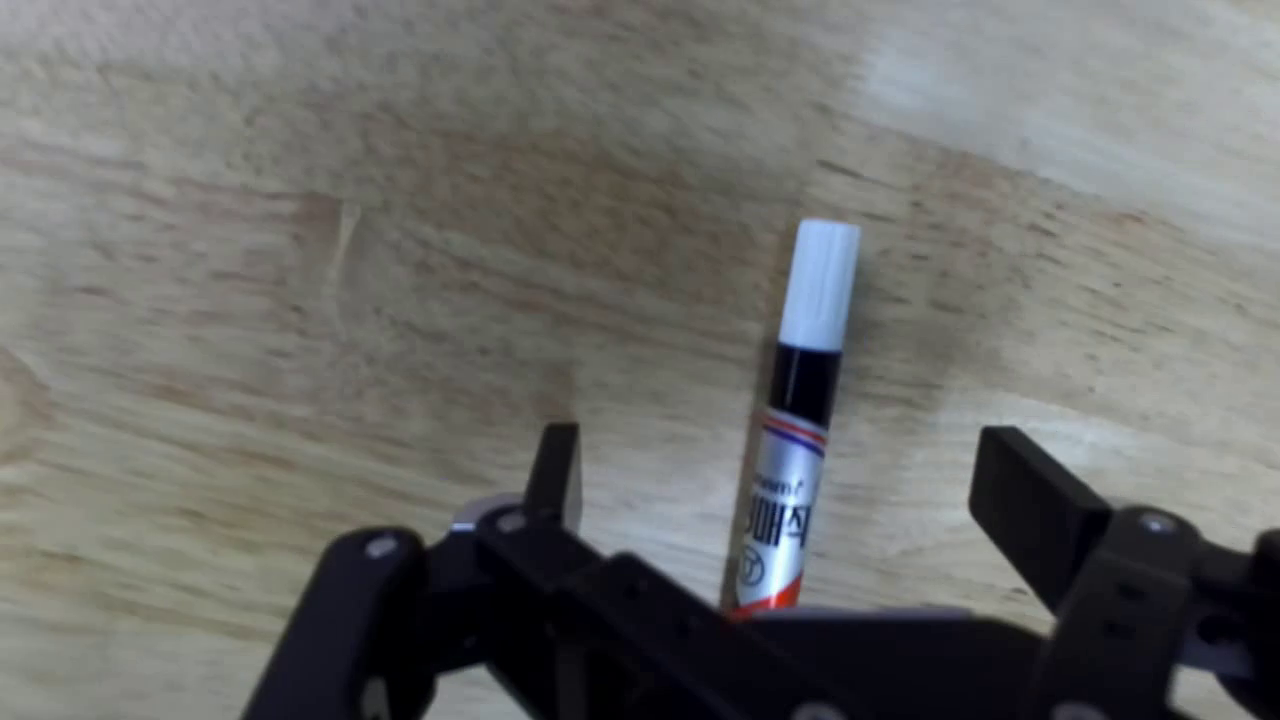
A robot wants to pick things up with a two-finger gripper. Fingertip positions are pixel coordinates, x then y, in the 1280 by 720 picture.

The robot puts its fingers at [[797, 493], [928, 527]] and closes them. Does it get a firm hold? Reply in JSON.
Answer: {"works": false, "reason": "finger_hits_object"}

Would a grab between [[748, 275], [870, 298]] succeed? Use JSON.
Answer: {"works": true}

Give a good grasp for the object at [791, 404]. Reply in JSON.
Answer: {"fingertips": [[711, 408], [861, 425]]}

